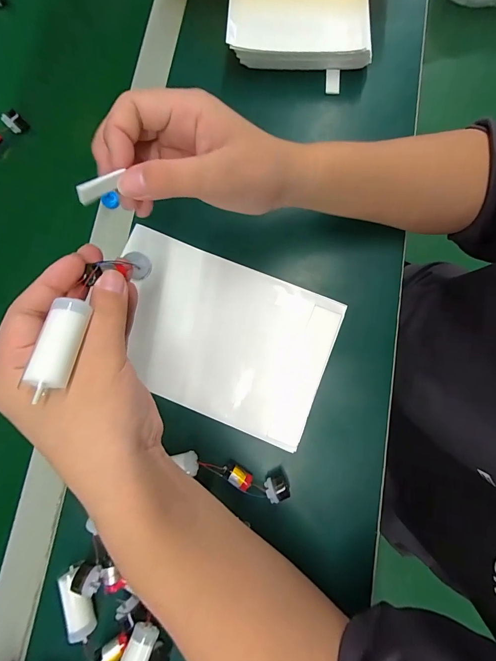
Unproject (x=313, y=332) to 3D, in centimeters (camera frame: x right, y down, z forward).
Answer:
(6.9, 0.0, 33.0)

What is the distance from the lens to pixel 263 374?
333mm

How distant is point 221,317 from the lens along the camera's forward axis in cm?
34.4

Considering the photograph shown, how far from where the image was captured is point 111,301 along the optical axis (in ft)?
0.693

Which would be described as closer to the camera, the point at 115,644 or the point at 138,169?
the point at 138,169

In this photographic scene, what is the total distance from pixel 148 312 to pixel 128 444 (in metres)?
0.170

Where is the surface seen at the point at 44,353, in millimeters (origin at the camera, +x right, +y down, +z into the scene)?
(-105, 10, 180)

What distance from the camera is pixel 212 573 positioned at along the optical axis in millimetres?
213

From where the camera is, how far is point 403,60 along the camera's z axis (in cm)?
34.3

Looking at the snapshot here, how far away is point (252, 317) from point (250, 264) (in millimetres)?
56

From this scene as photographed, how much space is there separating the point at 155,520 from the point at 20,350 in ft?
0.402

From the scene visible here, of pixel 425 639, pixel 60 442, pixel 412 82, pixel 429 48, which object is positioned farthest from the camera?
pixel 429 48

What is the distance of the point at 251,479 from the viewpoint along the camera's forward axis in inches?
12.53

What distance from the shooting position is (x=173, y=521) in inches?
8.30

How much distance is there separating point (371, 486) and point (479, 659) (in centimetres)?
12.4

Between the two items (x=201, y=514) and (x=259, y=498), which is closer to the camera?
(x=201, y=514)

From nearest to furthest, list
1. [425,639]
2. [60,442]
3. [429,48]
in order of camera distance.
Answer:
[60,442]
[425,639]
[429,48]

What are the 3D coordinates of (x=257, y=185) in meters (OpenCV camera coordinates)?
(0.008, -0.098, 0.210)

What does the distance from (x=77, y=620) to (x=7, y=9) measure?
0.692 meters

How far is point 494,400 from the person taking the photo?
23.8cm

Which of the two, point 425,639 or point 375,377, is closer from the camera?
point 425,639

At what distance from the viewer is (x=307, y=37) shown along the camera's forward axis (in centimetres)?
31.1

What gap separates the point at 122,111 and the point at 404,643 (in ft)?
1.213
